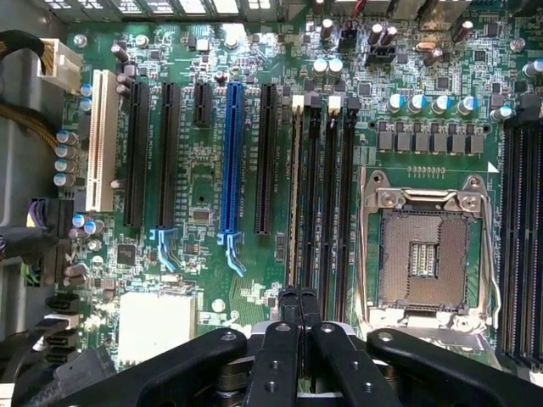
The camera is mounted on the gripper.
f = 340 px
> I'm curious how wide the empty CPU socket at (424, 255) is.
4.9 cm.
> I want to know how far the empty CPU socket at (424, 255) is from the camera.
19.6 cm.
